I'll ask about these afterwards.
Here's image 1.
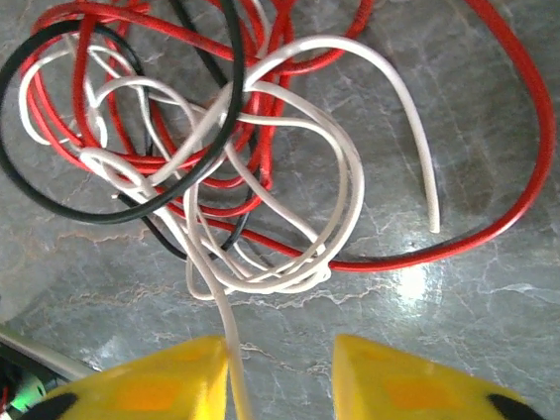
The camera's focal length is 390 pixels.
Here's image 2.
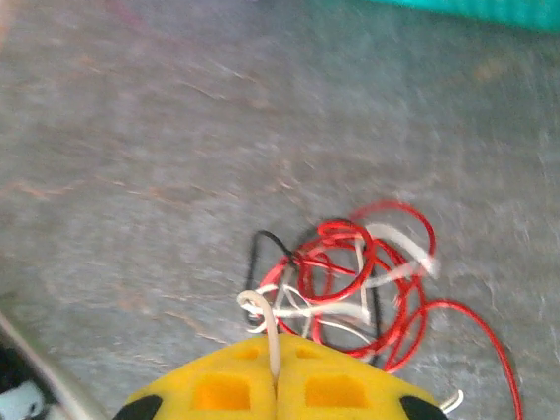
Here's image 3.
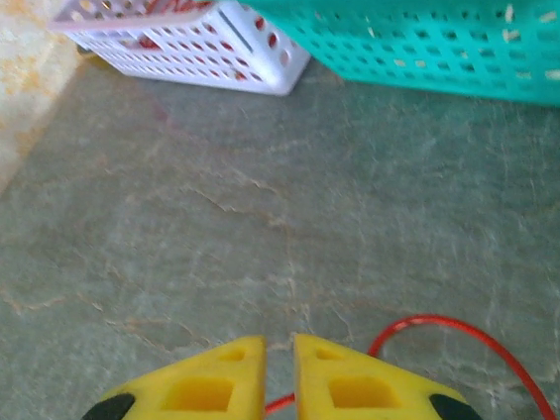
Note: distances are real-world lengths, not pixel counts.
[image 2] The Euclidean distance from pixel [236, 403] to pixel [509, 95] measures 238 millimetres.
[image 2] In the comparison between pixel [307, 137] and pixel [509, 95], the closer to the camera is pixel [509, 95].
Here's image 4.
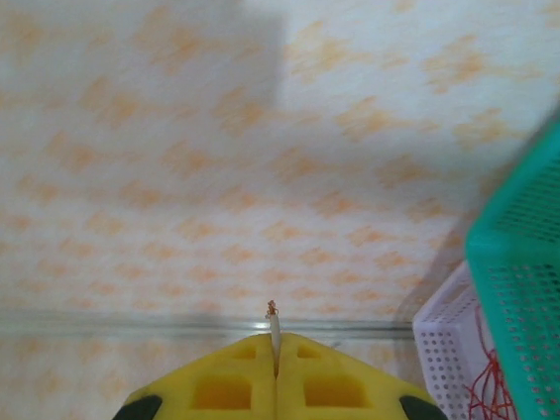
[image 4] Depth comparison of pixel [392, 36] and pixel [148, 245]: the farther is pixel [148, 245].
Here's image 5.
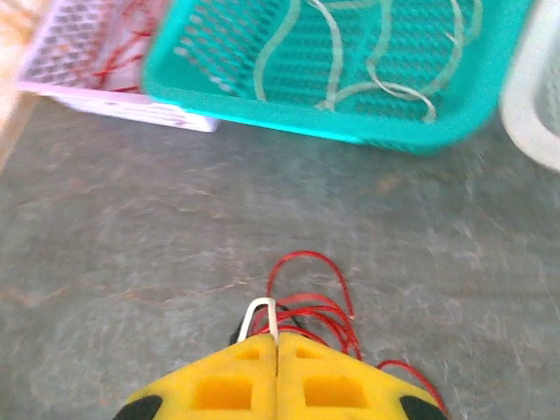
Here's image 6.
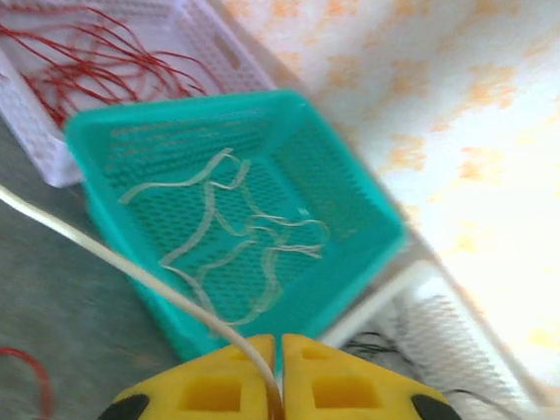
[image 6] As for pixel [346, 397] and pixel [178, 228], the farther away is pixel [178, 228].
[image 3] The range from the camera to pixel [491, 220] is 164 millimetres.
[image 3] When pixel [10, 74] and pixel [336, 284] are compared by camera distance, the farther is pixel [10, 74].
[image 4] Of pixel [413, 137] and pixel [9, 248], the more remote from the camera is pixel [9, 248].
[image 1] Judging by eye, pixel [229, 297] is 177 millimetres from the camera.
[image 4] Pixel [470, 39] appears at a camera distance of 312 millimetres.
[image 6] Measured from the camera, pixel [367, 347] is 483 millimetres away.
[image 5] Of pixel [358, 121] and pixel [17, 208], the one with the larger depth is pixel [17, 208].
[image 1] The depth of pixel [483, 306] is 120 millimetres.
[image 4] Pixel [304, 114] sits 376 millimetres from the camera.
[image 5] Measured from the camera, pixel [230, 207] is 367 millimetres away.
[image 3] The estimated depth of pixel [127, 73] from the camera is 398 millimetres.
